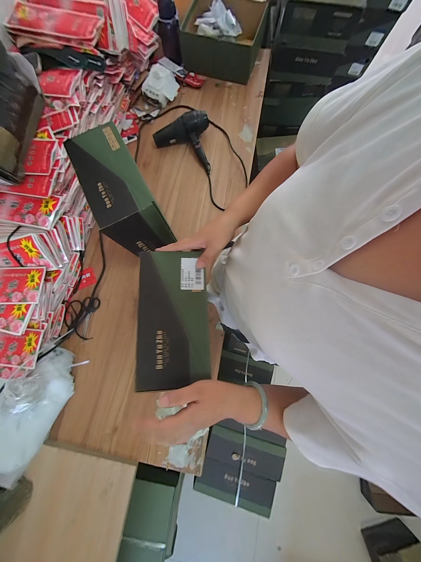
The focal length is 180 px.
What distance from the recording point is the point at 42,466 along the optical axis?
563 millimetres

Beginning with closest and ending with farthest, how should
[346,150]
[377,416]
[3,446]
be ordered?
1. [377,416]
2. [346,150]
3. [3,446]

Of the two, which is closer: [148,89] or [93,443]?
[93,443]

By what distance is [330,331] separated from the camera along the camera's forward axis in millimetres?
175

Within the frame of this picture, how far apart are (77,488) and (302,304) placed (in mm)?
838

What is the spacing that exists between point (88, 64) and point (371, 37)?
1.438m

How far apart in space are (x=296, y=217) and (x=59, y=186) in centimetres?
72.5

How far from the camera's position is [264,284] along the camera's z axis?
0.244 metres

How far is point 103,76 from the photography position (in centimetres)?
64.3

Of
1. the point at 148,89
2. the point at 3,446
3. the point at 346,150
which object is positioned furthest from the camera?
the point at 148,89

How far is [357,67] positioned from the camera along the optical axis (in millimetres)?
1077

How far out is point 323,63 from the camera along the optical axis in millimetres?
948

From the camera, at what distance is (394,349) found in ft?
0.454

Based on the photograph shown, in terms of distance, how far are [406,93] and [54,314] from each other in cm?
90.1

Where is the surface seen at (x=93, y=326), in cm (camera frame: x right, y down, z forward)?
(-42.8, 16.5, 65.8)

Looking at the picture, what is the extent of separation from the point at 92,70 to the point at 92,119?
135mm

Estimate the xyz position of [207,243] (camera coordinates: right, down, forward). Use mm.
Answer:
(-5, -73, 354)

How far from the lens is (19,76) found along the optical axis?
1.597 feet

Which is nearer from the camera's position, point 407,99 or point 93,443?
point 407,99

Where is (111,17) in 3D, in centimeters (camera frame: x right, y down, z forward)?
(-35.4, -94.1, 64.4)

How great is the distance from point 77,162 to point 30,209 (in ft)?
1.028

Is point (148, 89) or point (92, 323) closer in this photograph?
point (92, 323)

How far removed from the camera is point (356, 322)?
157 mm
